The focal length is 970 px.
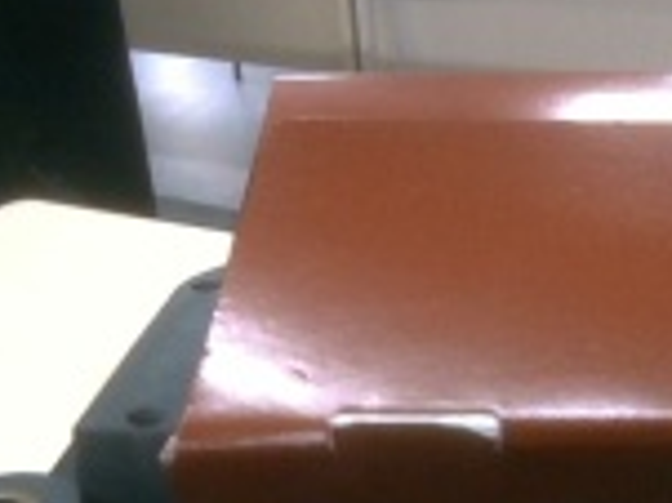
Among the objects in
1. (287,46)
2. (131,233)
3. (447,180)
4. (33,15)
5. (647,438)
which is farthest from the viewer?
(287,46)

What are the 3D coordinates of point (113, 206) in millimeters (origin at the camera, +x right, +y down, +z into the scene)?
(-383, -77, 1753)

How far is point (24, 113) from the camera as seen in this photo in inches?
67.00

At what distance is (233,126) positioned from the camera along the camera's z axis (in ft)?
8.530

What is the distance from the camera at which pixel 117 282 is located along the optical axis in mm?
690

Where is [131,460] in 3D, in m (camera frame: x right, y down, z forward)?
(-0.015, 0.016, 0.076)

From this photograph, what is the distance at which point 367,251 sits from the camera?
7.8cm

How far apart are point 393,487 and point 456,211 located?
0.027m

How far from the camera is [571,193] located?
8.3 cm

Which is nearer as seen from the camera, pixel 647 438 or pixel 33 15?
pixel 647 438

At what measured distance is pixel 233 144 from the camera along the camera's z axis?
2.501 metres

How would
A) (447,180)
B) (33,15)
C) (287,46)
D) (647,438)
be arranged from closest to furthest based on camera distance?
1. (647,438)
2. (447,180)
3. (33,15)
4. (287,46)

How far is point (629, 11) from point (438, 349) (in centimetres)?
163.4

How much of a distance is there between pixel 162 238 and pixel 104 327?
11.7 centimetres

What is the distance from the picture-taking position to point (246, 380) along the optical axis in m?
0.066

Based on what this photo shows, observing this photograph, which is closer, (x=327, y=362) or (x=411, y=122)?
(x=327, y=362)

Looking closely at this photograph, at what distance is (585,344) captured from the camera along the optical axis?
6.8 cm

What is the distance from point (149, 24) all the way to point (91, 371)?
160.6cm

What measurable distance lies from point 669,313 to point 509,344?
0.013 metres

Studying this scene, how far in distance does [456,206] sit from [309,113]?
0.86 inches

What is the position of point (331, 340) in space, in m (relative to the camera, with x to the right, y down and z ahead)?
(0.000, 0.006, 0.069)

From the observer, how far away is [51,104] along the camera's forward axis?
1.679 metres

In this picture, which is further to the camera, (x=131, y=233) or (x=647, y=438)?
(x=131, y=233)
